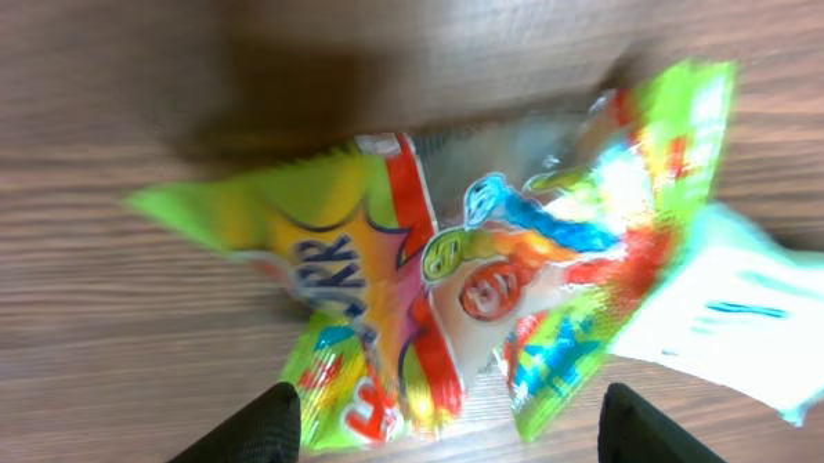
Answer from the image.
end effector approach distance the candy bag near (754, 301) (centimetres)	6.0
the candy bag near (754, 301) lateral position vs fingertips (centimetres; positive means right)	10.8
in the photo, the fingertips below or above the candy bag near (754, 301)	below
